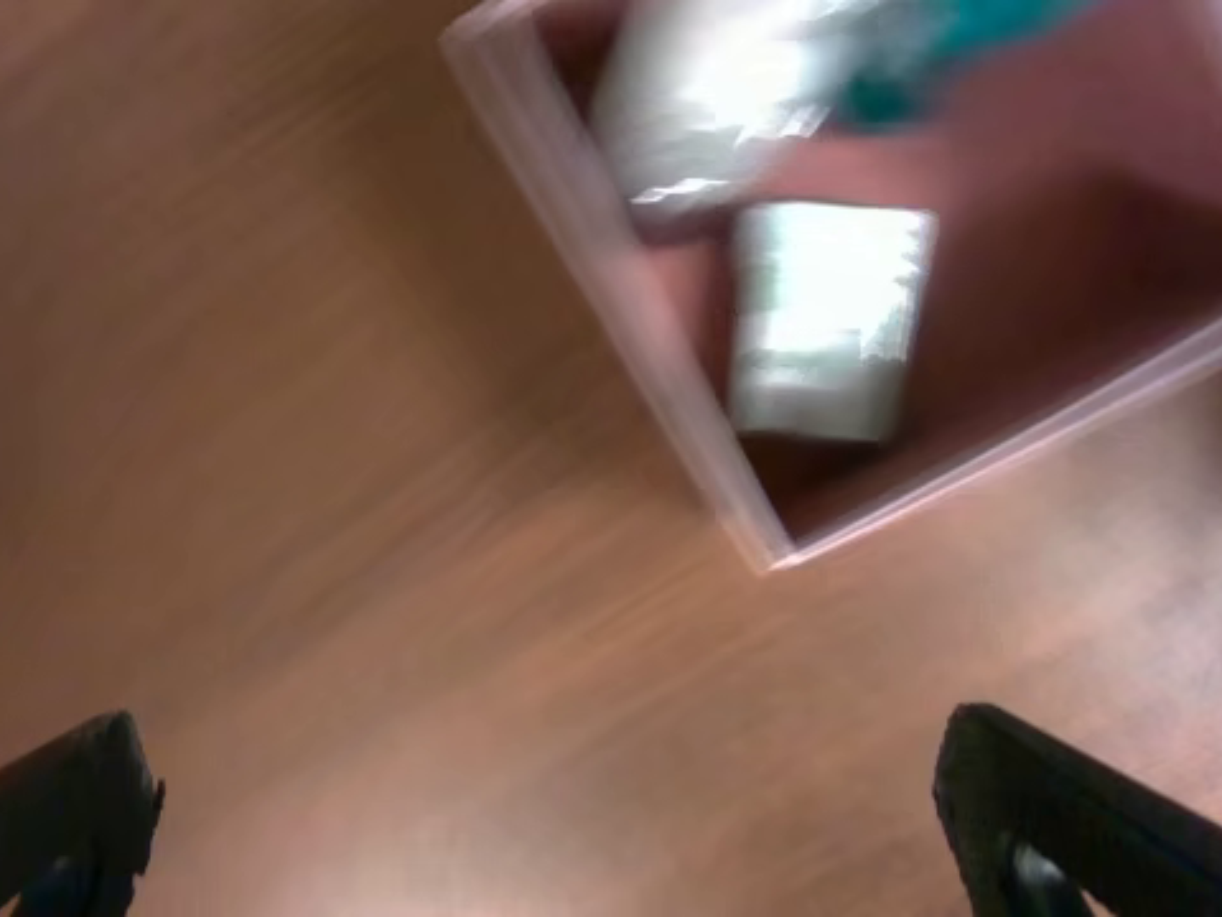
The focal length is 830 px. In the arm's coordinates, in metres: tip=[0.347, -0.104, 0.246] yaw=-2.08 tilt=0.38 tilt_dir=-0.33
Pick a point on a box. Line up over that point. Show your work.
Box: at (1126, 166)
Spot straight below the gripper: (599, 493)
Error right in the image ≈ 0.206 m
Error up in the image ≈ 0.134 m
Image right, in the arm's axes = (cos(yaw), sin(yaw)) = (cos(-2.08), sin(-2.08)) = (-0.487, -0.873)
Image up, in the arm's axes = (-sin(yaw), cos(yaw)) = (0.873, -0.487)
Move = error right * image right + error up * image up = 0.206 * (-0.487, -0.873) + 0.134 * (0.873, -0.487) = (0.017, -0.245) m
New position = tip + move = (0.347, -0.104) + (0.017, -0.245) = (0.364, -0.349) m
Distance to move = sqrt(0.017^2 + (-0.245)^2) = 0.246 m
Lined up before moving (within 0.02 m)? 0.246 >= 0.02, so no
